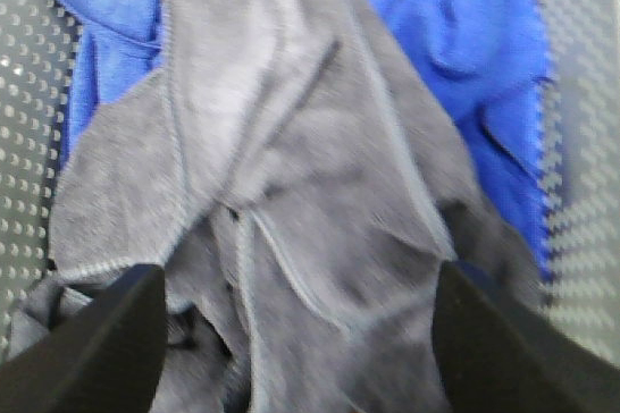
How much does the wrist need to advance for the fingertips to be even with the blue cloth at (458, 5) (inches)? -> Approximately 7.1 inches.
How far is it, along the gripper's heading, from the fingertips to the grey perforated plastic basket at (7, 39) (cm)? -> Roughly 15.9 centimeters ahead of the tips.
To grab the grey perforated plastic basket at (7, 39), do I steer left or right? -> Left, no doubt.
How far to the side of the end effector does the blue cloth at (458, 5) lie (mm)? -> Looks like 81 millimeters to the right.
